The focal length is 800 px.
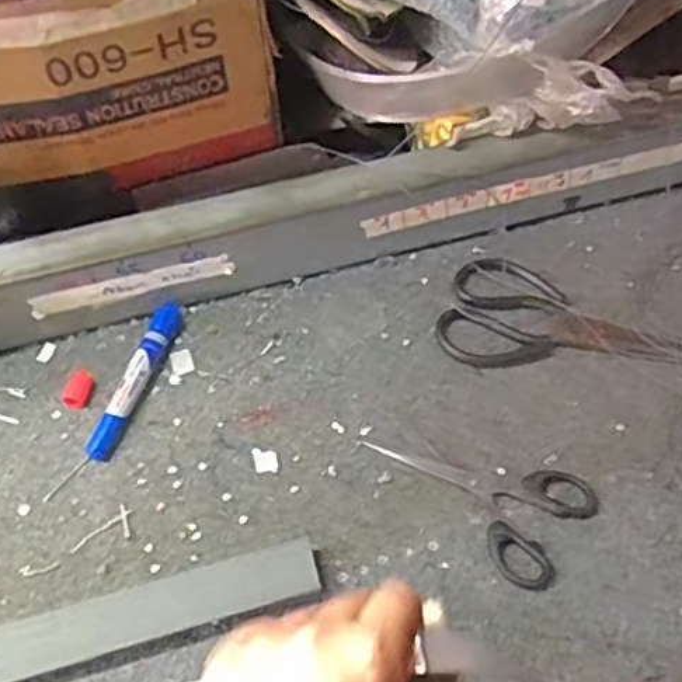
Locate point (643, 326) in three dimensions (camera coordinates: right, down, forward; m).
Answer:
(0.250, -0.012, 0.653)

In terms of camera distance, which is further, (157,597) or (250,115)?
(250,115)

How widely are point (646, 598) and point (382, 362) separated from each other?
263mm

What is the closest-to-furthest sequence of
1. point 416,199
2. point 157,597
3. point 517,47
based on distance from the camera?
point 157,597, point 517,47, point 416,199

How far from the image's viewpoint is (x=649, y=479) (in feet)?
1.926

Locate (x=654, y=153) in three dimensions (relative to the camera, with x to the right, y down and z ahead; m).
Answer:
(0.275, -0.164, 0.700)

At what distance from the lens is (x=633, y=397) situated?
0.624 metres

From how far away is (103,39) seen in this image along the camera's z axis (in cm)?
55.7

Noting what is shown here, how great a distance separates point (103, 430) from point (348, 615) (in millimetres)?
368

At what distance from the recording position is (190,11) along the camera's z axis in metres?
0.563

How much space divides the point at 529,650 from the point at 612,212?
40.3 cm

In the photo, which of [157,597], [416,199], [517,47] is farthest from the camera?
[416,199]

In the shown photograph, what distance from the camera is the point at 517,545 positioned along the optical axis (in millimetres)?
557

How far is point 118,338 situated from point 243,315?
10.4 centimetres

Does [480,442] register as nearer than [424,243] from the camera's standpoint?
Yes

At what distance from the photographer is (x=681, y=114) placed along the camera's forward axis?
685 millimetres

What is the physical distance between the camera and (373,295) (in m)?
0.690

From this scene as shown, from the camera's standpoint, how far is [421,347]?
0.657 metres

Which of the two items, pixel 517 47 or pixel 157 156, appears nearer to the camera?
pixel 517 47

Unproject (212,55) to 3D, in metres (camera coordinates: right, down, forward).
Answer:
(-0.093, -0.208, 0.602)

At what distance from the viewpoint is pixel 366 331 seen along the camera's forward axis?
66.7cm

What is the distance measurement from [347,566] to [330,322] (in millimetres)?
206

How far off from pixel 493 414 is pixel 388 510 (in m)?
0.114
